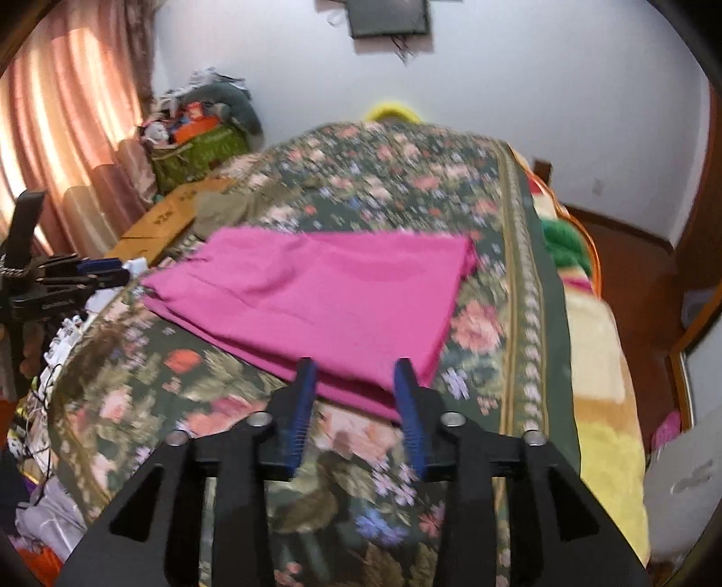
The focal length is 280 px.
Work out which of the surface at (480, 449) and the surface at (138, 211) is closer to the camera.
surface at (480, 449)
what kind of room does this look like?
a bedroom
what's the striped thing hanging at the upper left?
it's a curtain with orange, cream and brown vertical stripes.
What's the depth of the point seen at (325, 294) in this frame (meters)? Leave out the unit.
0.291
Please tell me the depth of the surface at (473, 284) as seen from the camera. Give it in meters. Leave out the unit.
0.279
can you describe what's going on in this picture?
a pink piece of cloth is laid out, loosely folded, on a dark green floral cover, with two dark gripper arms with blue tips reaching in from the bottom. another black gripper pokes in at the left edge, near a cluttered side area. behind it all there are striped curtains, a pile of stuff in the corner and a plain pale wall.
